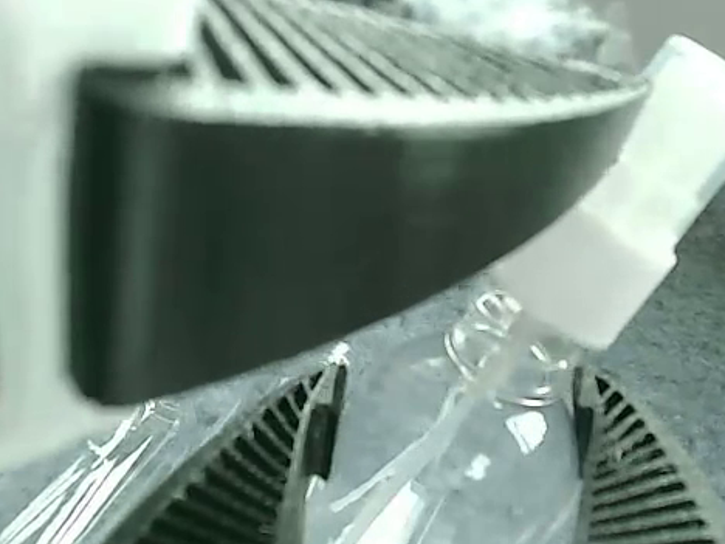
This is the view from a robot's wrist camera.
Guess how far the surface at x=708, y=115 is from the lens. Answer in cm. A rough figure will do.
About 9cm.
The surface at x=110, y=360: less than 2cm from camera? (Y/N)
N.
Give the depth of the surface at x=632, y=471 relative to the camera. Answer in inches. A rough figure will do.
About 4in.
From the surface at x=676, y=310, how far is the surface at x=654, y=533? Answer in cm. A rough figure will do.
About 27cm.
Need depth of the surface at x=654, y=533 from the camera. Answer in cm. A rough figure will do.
About 9cm.
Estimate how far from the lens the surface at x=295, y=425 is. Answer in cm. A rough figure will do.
About 11cm.
